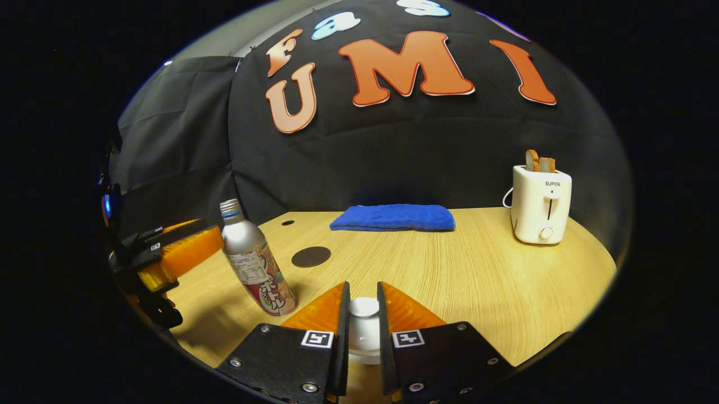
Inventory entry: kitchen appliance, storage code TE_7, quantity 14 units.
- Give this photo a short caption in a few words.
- Gripper facing a toaster and blue towel
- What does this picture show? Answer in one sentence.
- A robot gripper reaches over a wooden table holding a metallic bottle, a folded blue towel and a white toaster with bread in it, in front of a black curtain with colorful letters.
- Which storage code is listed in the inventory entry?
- The storage code listed is TE_7.
- From this vantage point, how far off is the wooden table at x=477, y=280?
- Maybe 7.7 in.
- Could you check if the folded blue towel at x=393, y=217 is closer to the camera than 30 in?
- yes
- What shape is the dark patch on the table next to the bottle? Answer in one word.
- Round
